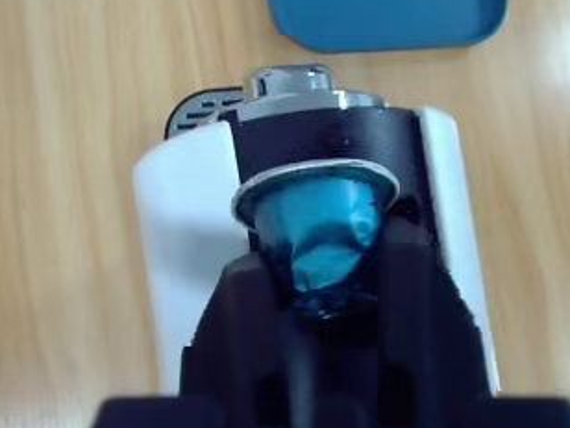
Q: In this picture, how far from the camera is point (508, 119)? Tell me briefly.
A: About 39.5 cm.
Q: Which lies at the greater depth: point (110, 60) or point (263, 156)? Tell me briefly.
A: Probably point (110, 60).
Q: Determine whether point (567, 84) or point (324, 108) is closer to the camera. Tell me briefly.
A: The closer one is point (324, 108).
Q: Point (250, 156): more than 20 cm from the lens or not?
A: nope
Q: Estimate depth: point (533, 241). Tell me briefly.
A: Maybe 38.5 cm.
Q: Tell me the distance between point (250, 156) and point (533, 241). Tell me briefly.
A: Roughly 31.4 cm in a straight line.
